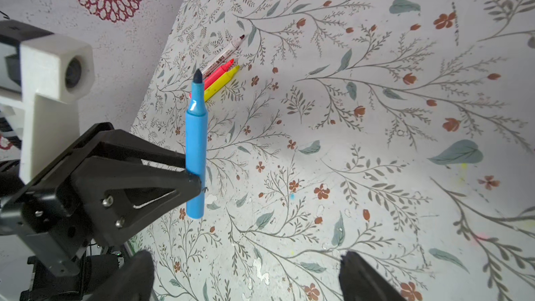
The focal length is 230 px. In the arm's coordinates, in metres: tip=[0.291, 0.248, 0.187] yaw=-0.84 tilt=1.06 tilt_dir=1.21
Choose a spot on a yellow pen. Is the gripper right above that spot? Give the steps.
Yellow pen: pixel (226, 77)
Spot straight below the gripper: (359, 252)
Offset right in the image ≈ -0.168 m
Offset up in the image ≈ 0.262 m
Image right, in the arm's axes = (cos(yaw), sin(yaw)) = (cos(-0.84), sin(-0.84)) = (0.667, -0.745)
Image up, in the arm's axes = (-sin(yaw), cos(yaw)) = (0.745, 0.667)
Move = offset right × image right + offset up × image up = -0.168 × (0.667, -0.745) + 0.262 × (0.745, 0.667) = (0.083, 0.300) m
Target = tip + move = (0.291, 0.248) + (0.083, 0.300) = (0.374, 0.548) m
Distance to move = √(0.083² + 0.300²) = 0.311 m
Lined up (within 0.02 m)? 0.311 ≥ 0.02, so no
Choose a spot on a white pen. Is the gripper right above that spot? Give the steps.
White pen: pixel (235, 44)
Spot straight below the gripper: (359, 252)
Offset right in the image ≈ -0.146 m
Offset up in the image ≈ 0.320 m
Image right, in the arm's axes = (cos(yaw), sin(yaw)) = (cos(-0.84), sin(-0.84)) = (0.667, -0.745)
Image up, in the arm's axes = (-sin(yaw), cos(yaw)) = (0.745, 0.667)
Move = offset right × image right + offset up × image up = -0.146 × (0.667, -0.745) + 0.320 × (0.745, 0.667) = (0.141, 0.322) m
Target = tip + move = (0.291, 0.248) + (0.141, 0.322) = (0.432, 0.570) m
Distance to move = √(0.141² + 0.322²) = 0.352 m
Lined up (within 0.02 m)? 0.352 ≥ 0.02, so no
